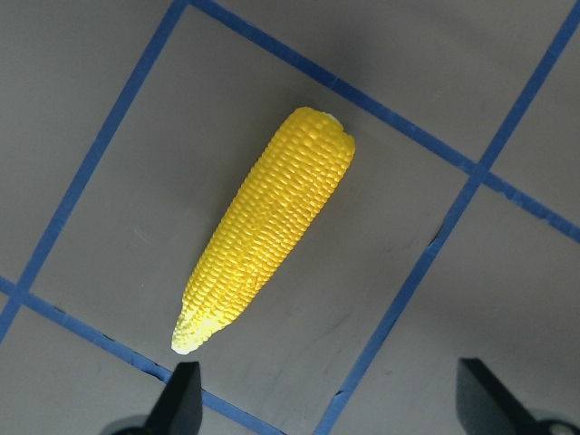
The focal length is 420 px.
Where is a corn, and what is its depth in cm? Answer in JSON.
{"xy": [296, 174], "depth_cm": 24.9}
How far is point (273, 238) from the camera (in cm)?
25.4
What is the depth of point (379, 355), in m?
0.30
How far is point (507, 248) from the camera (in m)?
0.30
